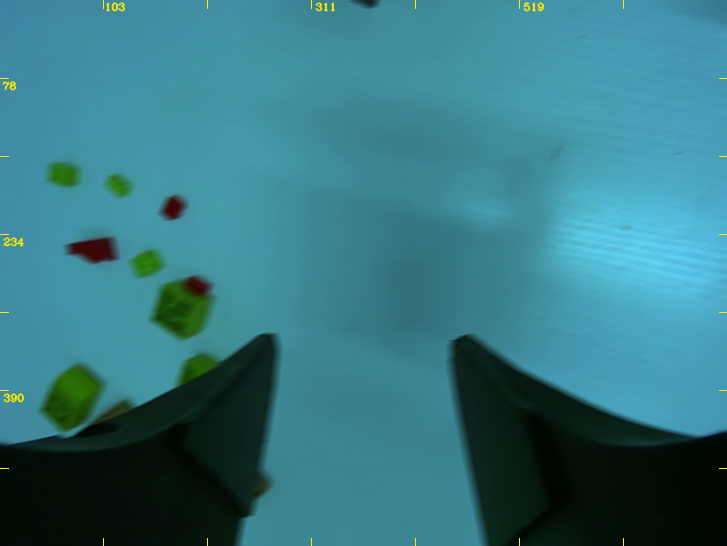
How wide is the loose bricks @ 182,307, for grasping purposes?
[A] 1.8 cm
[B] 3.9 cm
[B] 3.9 cm
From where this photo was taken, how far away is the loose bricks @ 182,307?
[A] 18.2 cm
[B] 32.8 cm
[B] 32.8 cm
